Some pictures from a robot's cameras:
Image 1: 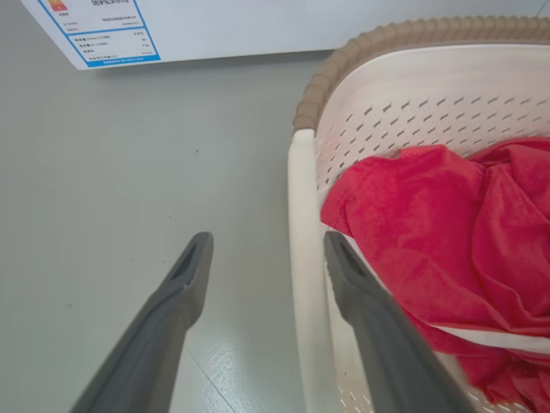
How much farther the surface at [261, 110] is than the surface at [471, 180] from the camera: 74 mm.
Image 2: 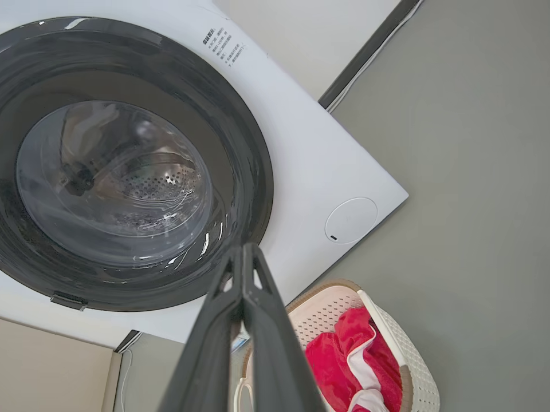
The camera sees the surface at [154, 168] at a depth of 438 mm.
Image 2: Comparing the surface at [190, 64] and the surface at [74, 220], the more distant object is the surface at [74, 220].
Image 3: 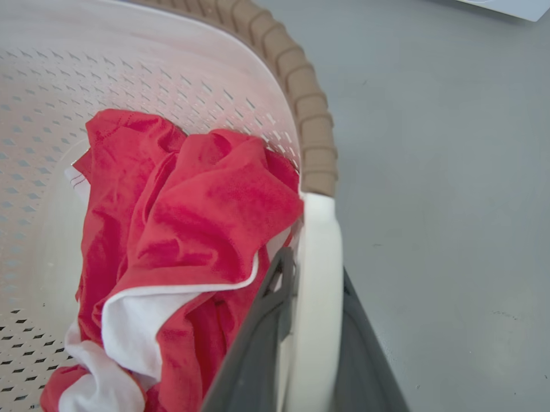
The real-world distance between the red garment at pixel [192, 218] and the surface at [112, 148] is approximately 111 mm.
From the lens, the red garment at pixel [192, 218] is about 134 mm away.
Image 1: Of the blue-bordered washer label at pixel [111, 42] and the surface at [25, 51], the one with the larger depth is the surface at [25, 51].
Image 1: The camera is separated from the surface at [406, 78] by 158 mm.
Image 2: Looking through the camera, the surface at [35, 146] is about 349 mm away.
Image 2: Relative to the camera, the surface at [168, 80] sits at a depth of 333 mm.
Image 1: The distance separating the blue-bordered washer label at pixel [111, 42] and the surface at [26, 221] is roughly 194 mm.
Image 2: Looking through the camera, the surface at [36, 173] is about 371 mm away.
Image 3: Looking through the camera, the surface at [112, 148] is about 203 mm away.
